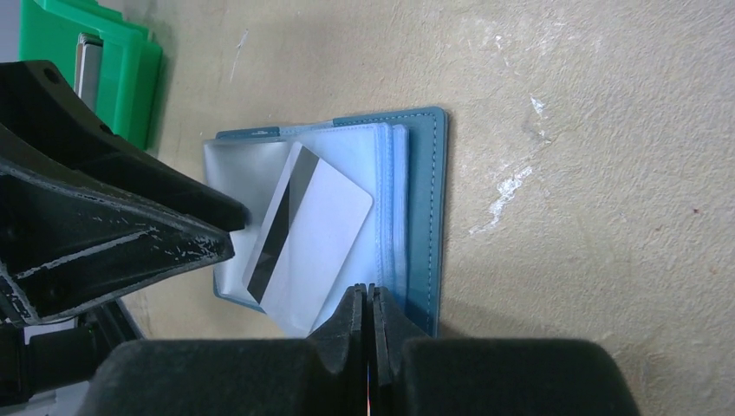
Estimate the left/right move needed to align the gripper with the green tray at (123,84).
left by 20.4 centimetres
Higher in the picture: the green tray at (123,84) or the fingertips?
the green tray at (123,84)
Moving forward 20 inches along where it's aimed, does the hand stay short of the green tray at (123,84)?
nope
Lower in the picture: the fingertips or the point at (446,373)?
the point at (446,373)
